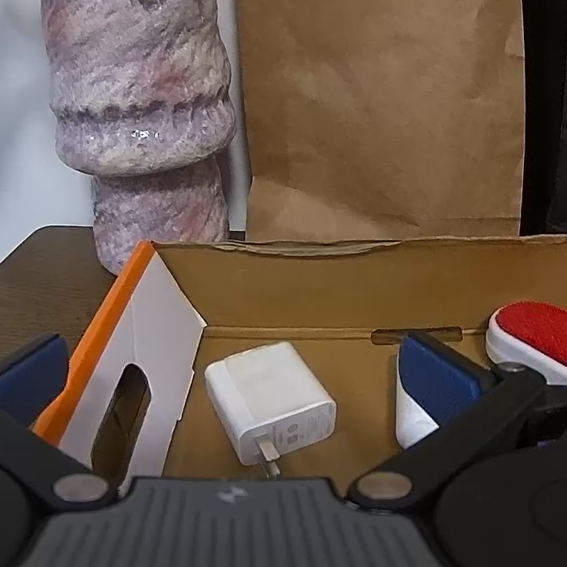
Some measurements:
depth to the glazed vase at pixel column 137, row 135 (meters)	0.32
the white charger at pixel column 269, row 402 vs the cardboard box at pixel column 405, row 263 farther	cardboard box
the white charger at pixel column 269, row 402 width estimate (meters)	0.05
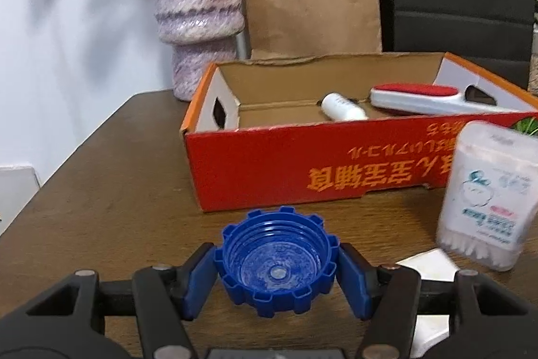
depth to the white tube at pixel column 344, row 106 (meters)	0.39
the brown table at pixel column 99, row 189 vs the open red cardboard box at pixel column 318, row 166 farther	brown table
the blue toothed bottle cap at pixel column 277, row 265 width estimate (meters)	0.05
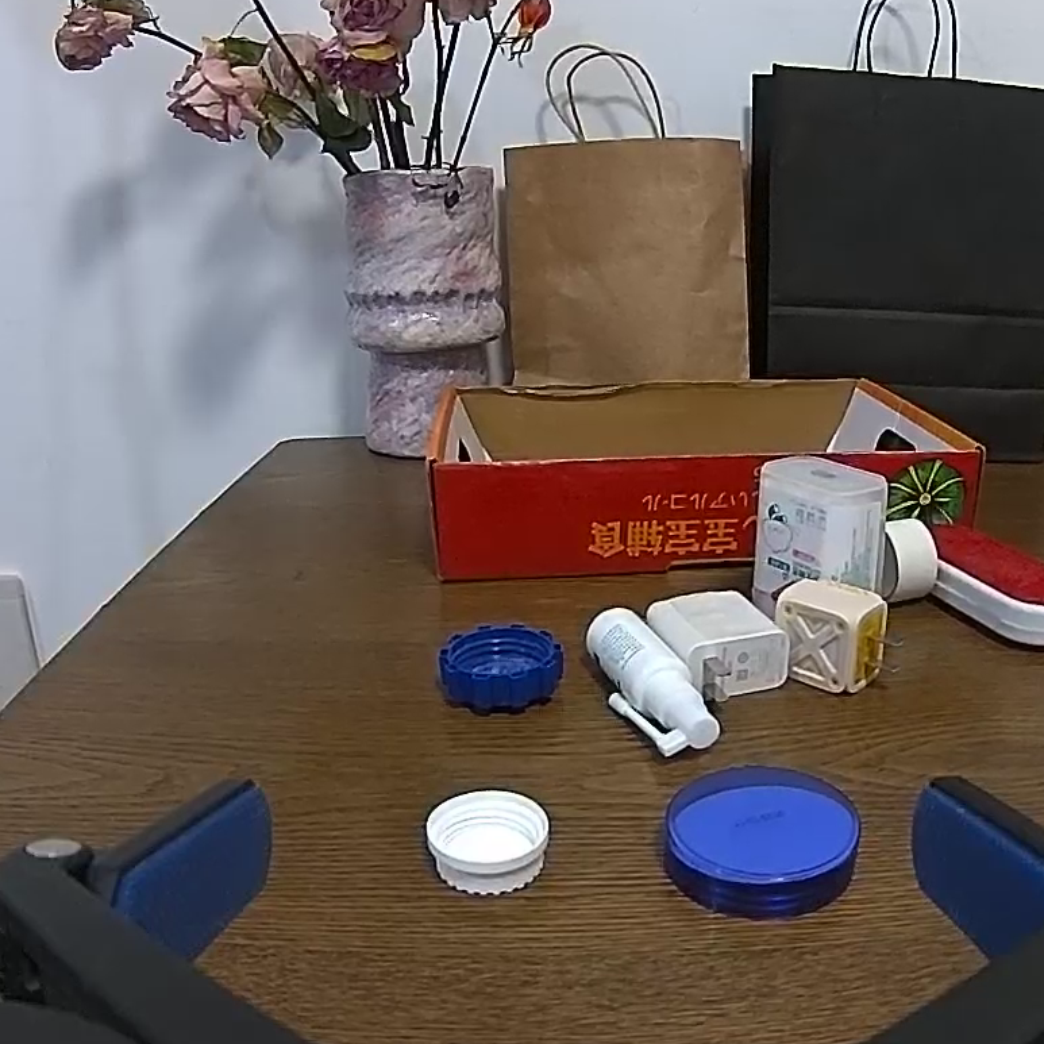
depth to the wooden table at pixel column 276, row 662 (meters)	0.48
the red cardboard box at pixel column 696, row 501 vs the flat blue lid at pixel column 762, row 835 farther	red cardboard box
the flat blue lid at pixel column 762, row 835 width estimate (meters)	0.07
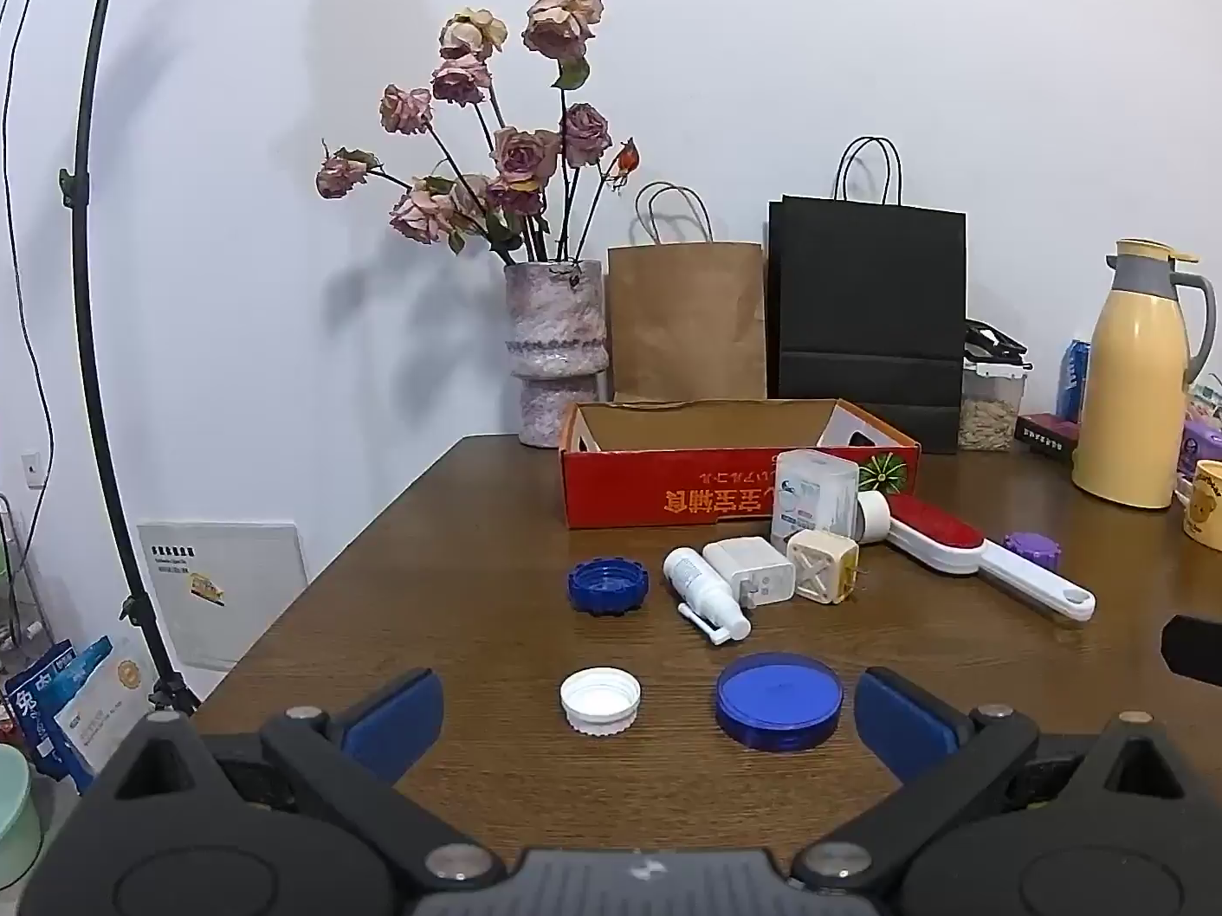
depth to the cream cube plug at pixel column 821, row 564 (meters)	0.43
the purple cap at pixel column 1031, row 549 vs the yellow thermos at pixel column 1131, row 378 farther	yellow thermos
